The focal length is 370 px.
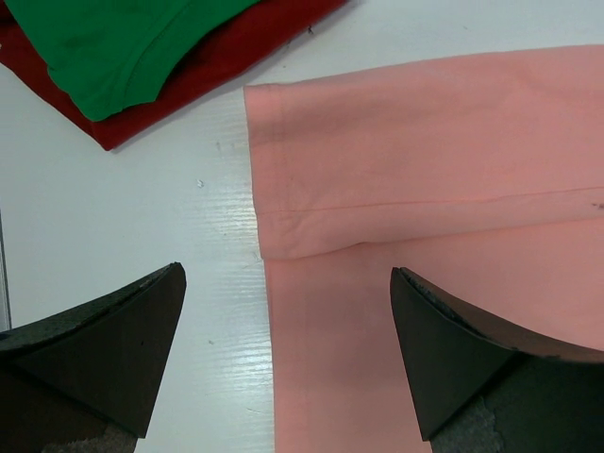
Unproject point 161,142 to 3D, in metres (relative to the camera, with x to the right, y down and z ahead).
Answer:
(-0.103, -0.064, 0.273)

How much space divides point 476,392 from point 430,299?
3.2 centimetres

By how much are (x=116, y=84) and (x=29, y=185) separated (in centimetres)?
12.1

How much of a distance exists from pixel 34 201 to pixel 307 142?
0.692 feet

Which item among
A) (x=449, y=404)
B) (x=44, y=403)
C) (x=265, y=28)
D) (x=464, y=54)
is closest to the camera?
(x=44, y=403)

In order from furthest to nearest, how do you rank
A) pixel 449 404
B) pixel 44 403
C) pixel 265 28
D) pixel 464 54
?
pixel 464 54 → pixel 265 28 → pixel 449 404 → pixel 44 403

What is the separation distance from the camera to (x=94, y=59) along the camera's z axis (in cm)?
22.0

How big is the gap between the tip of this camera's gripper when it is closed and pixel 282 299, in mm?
121

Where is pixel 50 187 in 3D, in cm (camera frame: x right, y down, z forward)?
(-18.9, -3.1, 27.6)

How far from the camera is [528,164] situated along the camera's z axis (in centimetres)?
25.3

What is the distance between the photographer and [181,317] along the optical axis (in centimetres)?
27.0

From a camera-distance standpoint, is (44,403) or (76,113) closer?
(44,403)

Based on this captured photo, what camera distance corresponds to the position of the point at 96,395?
0.086 meters

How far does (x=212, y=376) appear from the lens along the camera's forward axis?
0.879ft

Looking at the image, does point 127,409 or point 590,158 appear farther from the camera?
point 590,158

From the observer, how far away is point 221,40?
23.7 centimetres

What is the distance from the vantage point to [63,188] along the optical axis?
0.905 ft

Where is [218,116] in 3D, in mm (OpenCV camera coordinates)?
(-60, -82, 270)

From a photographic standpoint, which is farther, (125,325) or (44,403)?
(125,325)

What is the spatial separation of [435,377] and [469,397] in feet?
0.067

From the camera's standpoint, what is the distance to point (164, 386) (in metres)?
0.270

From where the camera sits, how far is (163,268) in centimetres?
13.5

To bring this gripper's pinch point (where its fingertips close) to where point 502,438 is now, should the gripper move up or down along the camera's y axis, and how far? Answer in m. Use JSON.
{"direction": "down", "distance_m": 0.022}

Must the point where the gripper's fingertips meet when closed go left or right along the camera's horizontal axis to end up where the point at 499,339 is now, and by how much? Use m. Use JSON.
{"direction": "right", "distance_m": 0.048}

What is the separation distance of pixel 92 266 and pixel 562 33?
37.6 cm

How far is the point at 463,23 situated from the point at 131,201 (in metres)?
0.273

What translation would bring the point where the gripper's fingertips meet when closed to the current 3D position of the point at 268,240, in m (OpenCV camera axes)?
(-0.017, -0.010, 0.116)
